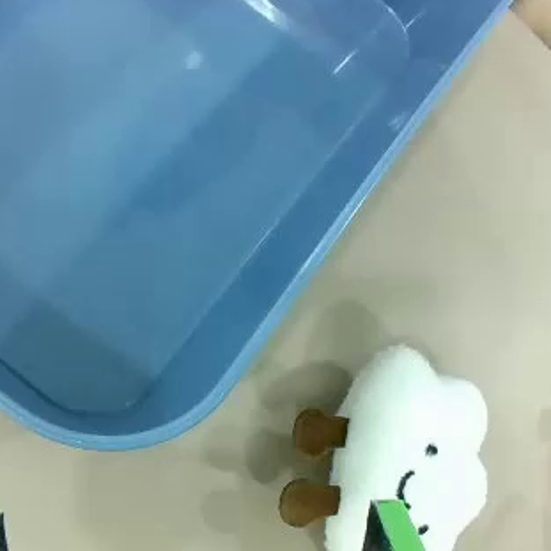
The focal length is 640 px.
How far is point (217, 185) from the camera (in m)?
0.27
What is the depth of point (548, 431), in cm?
30.3
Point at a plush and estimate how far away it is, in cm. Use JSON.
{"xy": [406, 431], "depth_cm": 23.4}
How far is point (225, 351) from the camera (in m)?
0.18
